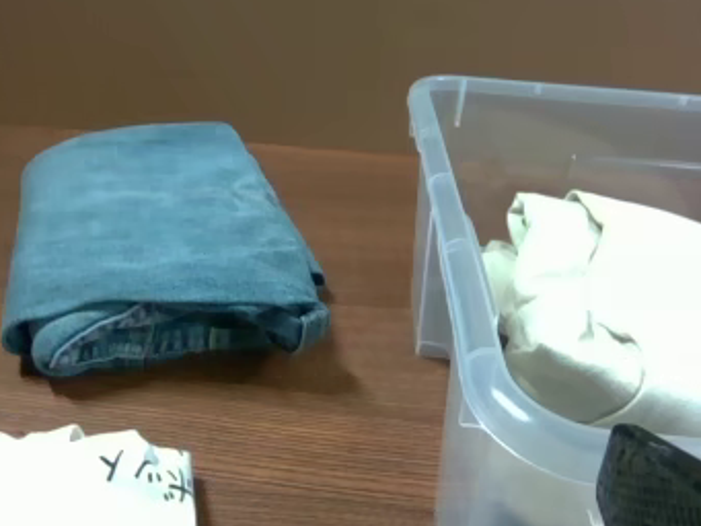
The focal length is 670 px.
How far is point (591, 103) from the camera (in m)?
0.371
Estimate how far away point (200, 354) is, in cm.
36.7
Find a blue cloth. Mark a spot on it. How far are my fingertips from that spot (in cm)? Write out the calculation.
Where the fingertips would meet: pixel (277, 458), depth ≈ 9.5 cm
Blue cloth: pixel (165, 268), depth ≈ 35.4 cm
Ahead = object depth − fingertip depth = 35.4 − 9.5 = 25.9 cm
Right of the fingertips ≈ -6.2 cm
Down from the fingertips ≈ -0.9 cm
Distance = √(ahead² + right² + down²) = √(25.9² + (-6.2)² + (-0.9)²) = 26.6 cm
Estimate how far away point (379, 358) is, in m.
0.371
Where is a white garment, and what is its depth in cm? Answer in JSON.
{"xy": [72, 516], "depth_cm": 24.3}
